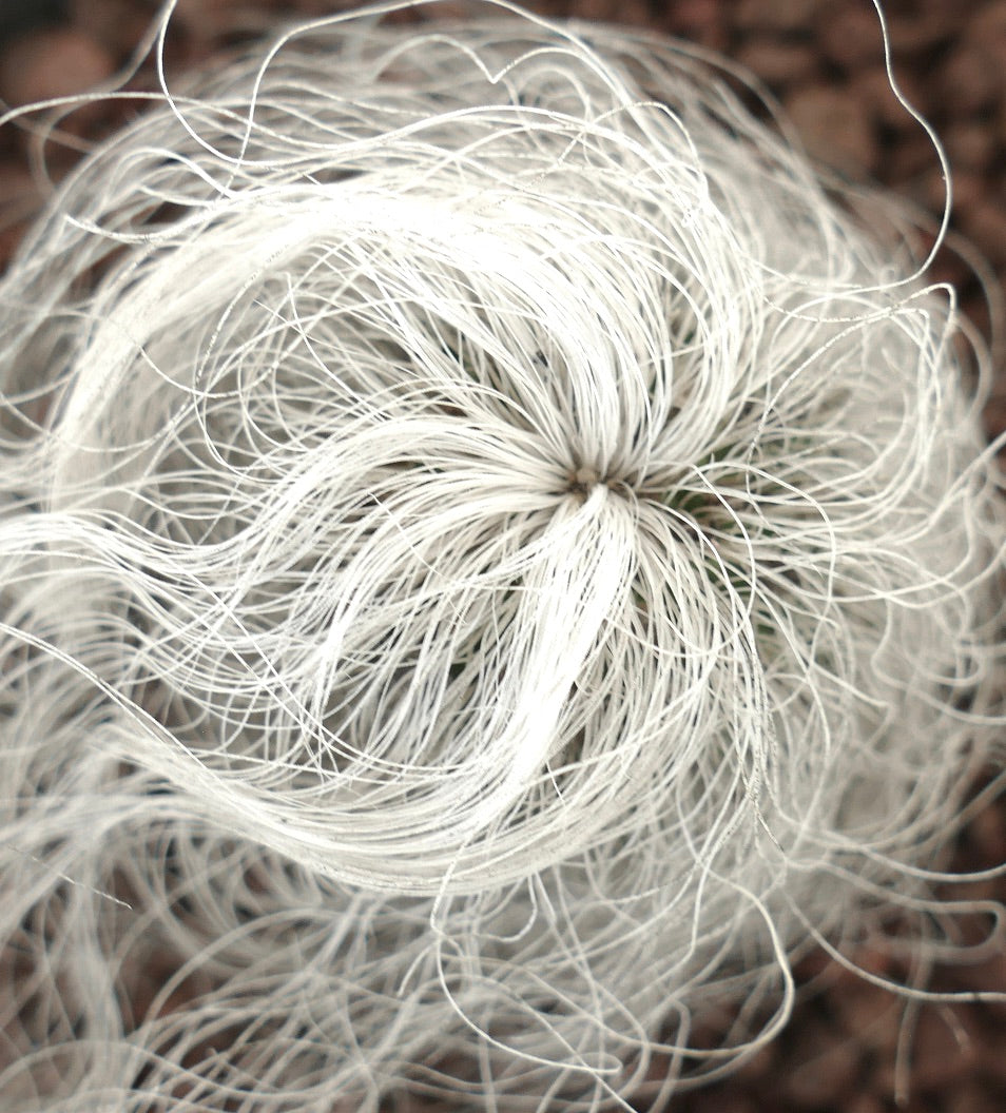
Camera distance of the brown pebble located at x=833, y=128? Measure in mm. Digits only.
225

